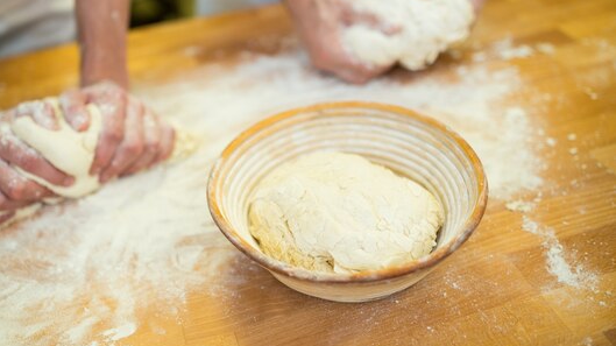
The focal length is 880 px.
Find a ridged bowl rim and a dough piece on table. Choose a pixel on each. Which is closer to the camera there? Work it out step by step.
Ridged bowl rim: pixel (355, 276), depth: about 69.9 cm
Dough piece on table: pixel (62, 157), depth: about 90.8 cm
Compare the depths: 69.9 < 90.8
Closer to the camera: ridged bowl rim
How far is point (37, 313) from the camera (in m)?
0.813
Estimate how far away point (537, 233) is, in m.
0.819
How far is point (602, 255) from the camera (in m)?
0.786
